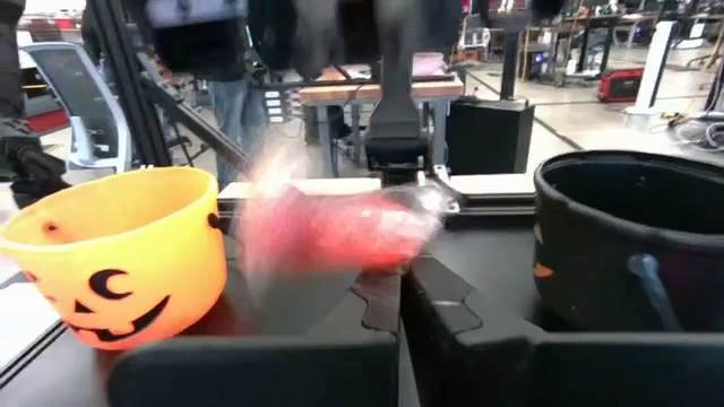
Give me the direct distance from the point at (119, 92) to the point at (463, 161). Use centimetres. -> About 214.9 centimeters.
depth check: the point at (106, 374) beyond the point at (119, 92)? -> Nope.
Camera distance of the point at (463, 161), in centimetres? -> About 239.6 centimeters.
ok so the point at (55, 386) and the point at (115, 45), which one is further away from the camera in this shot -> The point at (115, 45).
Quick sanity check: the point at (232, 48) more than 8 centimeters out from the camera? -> Yep.
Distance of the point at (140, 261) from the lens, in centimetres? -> About 30.0 centimeters.
